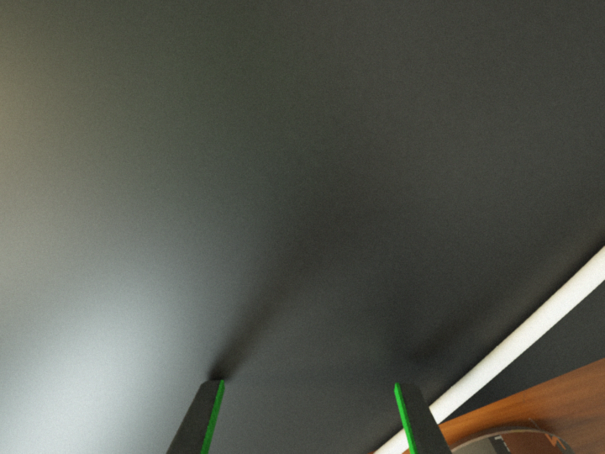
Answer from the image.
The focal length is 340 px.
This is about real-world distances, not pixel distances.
The spot at pixel (452, 224) lies at a distance from the spot at pixel (105, 334) of about 4 in.
For the spot at pixel (411, 339) versus the spot at pixel (528, 23), closer to the camera is the spot at pixel (528, 23).
From the spot at pixel (465, 224) to the spot at pixel (412, 361) it is 2 in.
In camera coordinates, the spot at pixel (419, 292) has a depth of 4 in.
The estimated depth of the spot at pixel (465, 224) from the camera is 4 in.
The spot at pixel (411, 339) and the spot at pixel (528, 23) are 4 in apart.
In camera coordinates, the spot at pixel (452, 224) has a depth of 4 in.
